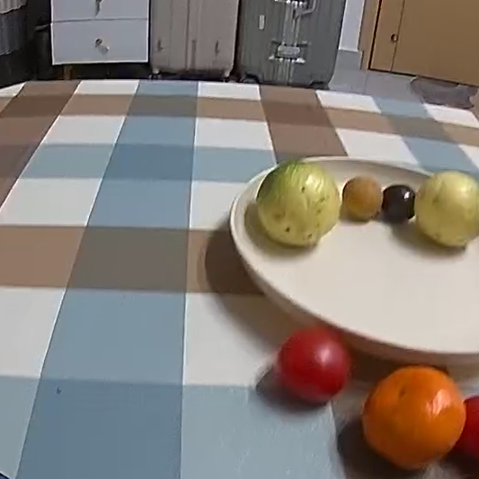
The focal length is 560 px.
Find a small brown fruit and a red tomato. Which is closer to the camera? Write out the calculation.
Small brown fruit: pixel (359, 198), depth: about 35.1 cm
Red tomato: pixel (312, 363), depth: about 22.9 cm
Compare the depths: 22.9 < 35.1
Closer: red tomato
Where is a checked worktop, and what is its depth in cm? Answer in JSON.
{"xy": [100, 307], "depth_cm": 27.8}
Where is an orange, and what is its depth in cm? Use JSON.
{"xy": [414, 418], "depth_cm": 19.9}
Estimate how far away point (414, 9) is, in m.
2.084
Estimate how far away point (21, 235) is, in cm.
32.2
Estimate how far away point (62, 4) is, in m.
1.586
